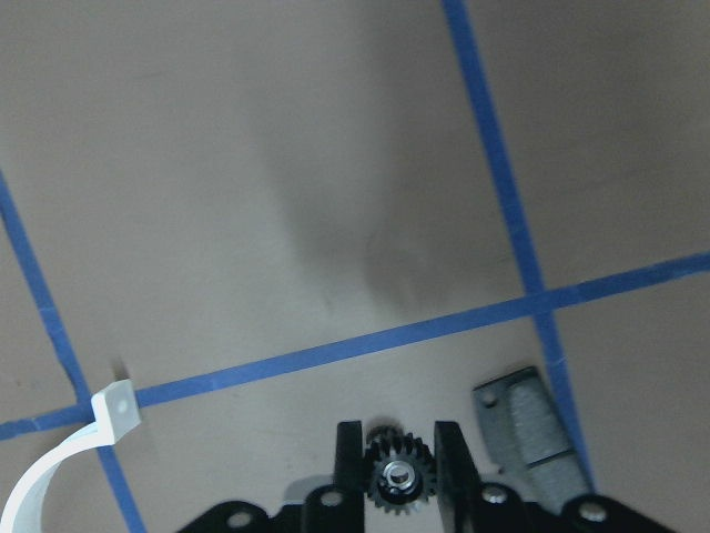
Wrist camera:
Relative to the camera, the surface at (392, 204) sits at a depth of 25 cm.
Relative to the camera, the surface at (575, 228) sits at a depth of 25 cm.
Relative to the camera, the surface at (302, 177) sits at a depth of 25 cm.
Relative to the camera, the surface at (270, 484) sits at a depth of 28 cm.
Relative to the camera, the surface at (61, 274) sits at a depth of 26 cm.
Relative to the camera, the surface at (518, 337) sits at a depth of 26 cm.
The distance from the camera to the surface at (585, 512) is 10 cm.
